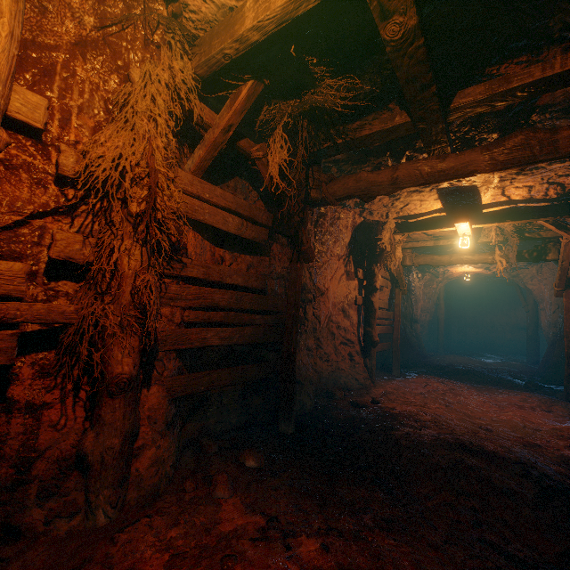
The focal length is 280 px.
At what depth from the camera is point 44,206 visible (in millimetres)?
2377

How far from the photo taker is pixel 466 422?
5.09 m

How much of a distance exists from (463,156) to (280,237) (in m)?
2.91

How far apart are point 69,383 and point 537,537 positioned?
445cm

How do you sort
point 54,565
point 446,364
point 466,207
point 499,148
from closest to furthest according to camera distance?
1. point 54,565
2. point 499,148
3. point 466,207
4. point 446,364

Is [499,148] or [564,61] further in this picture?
[499,148]

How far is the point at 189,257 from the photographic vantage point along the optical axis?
3.43 meters

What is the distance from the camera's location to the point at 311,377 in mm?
5898

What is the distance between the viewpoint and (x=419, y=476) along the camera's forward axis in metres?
3.25

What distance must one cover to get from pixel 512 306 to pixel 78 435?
23.4m

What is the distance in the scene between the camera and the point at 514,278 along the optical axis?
1406cm

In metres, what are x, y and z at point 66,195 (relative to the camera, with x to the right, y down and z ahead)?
(-1.90, -0.78, 2.48)

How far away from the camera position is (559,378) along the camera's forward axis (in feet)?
30.7

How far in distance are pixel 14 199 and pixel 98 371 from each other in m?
1.50

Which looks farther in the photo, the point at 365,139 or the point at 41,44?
the point at 365,139

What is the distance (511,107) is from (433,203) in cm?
318

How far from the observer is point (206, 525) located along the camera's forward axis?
92.4 inches

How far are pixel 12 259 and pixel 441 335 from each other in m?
18.6

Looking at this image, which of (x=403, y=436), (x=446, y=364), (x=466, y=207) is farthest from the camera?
(x=446, y=364)

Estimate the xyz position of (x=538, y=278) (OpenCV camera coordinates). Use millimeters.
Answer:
(10808, -285, 12156)

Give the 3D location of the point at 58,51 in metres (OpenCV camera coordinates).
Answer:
(-1.85, -1.90, 2.32)

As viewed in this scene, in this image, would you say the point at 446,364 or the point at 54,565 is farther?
the point at 446,364

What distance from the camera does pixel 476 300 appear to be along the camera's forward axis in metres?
20.1
